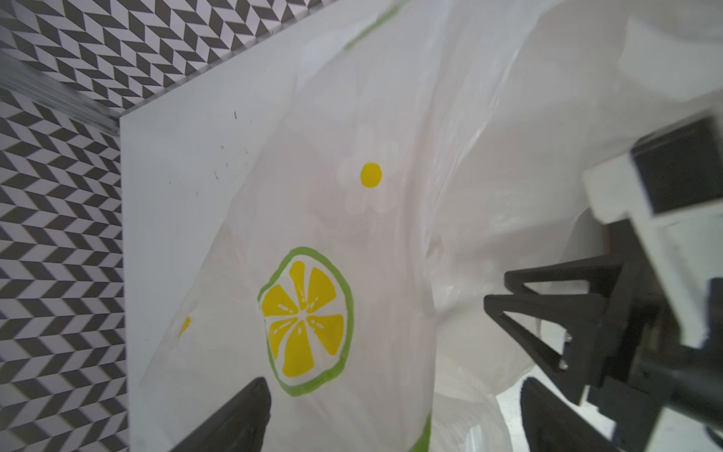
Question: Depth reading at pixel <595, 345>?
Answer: Roughly 0.127 metres.

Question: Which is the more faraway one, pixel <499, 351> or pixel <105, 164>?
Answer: Pixel <105, 164> sits farther back.

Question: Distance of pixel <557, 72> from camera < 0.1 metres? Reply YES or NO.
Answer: NO

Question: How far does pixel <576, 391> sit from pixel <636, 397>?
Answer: Estimated: 0.024 metres.

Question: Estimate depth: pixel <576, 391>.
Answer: About 0.136 metres.

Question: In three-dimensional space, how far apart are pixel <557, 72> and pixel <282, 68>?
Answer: Straight line: 0.364 metres.

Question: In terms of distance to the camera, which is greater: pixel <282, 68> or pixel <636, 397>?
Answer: That's pixel <282, 68>.

